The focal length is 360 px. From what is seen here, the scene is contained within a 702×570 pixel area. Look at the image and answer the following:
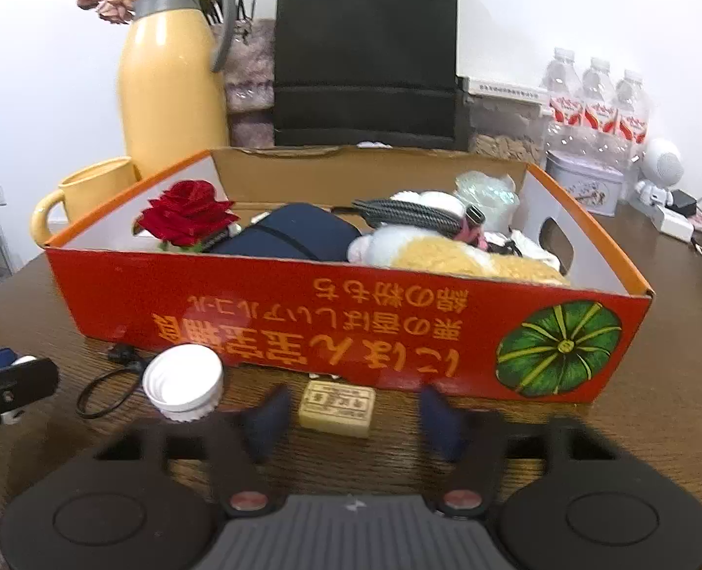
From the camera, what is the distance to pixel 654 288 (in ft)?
0.84

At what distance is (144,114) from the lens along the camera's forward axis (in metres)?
0.34

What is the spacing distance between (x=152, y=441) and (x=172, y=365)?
0.10 metres

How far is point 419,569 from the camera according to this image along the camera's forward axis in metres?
0.04

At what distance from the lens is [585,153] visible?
444mm

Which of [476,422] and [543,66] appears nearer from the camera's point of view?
[476,422]

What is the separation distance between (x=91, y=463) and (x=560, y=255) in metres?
0.26

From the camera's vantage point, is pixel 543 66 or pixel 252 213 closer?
pixel 252 213

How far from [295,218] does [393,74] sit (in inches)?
11.75

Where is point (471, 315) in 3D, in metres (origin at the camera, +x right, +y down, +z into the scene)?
(0.047, 0.011, 0.137)

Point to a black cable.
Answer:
(103, 394)

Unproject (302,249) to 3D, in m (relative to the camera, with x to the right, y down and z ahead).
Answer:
(-0.030, -0.022, 0.222)

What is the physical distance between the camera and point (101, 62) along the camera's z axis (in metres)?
0.59

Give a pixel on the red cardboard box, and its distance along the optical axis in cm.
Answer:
[309,316], 15.1 cm

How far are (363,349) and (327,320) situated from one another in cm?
2.1

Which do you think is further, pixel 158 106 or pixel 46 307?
pixel 158 106

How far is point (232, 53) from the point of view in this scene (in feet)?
1.40

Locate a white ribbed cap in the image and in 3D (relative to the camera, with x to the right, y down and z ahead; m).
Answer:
(183,382), at (-0.080, 0.045, 0.158)

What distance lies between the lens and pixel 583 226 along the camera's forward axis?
192mm

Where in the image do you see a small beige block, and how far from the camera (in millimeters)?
(337, 408), 151 millimeters

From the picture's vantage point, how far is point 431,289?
0.13 meters
